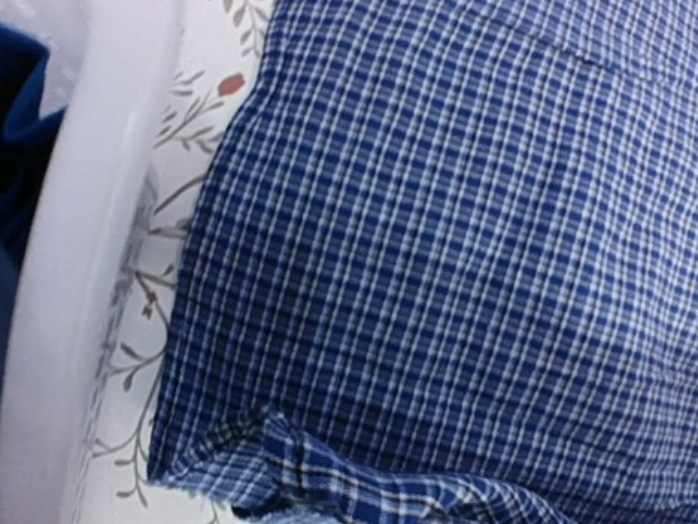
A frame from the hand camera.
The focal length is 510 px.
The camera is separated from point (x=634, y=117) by 16 centimetres.
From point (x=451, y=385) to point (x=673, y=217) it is 10 centimetres.
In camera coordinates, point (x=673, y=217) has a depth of 16 centimetres.
